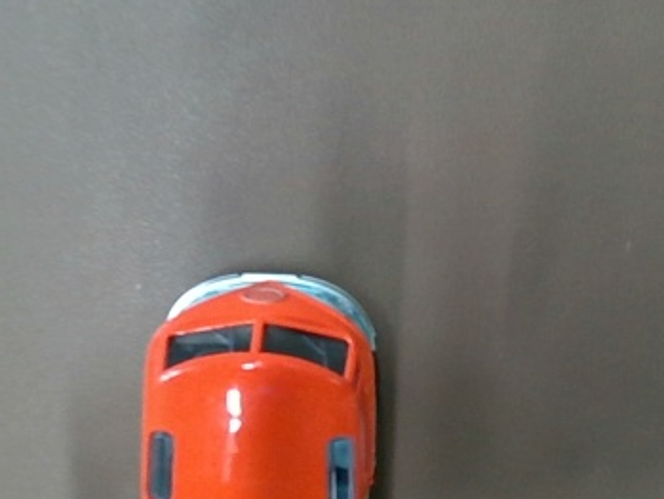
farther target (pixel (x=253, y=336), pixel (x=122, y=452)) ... Pixel (x=122, y=452)
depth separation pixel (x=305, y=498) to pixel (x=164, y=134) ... 4.1 cm
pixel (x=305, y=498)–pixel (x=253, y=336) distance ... 3.1 cm
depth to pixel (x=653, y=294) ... 17.5 cm
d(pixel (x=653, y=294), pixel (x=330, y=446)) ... 9.1 cm
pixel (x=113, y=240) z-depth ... 17.2 cm
